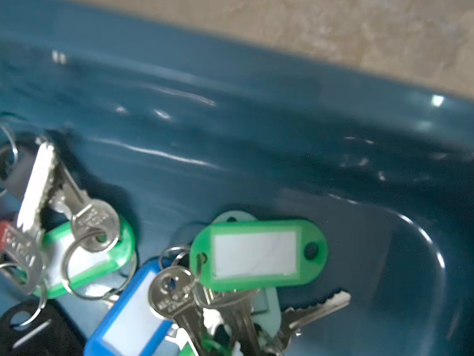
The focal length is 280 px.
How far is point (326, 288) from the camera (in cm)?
10.8
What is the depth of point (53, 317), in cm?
10.9
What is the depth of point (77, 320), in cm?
11.2
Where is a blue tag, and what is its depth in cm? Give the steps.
Location: (123, 343)
Endpoints: (110, 310), (158, 345)
Span in pixels = √((158 − 110)² + (345 − 310)²) = 59 px
Physical span ≈ 2.2 cm
Distance from the camera = focal length × physical span ÷ span in pixels = 280 × 2.2 ÷ 59 = 10.4 cm
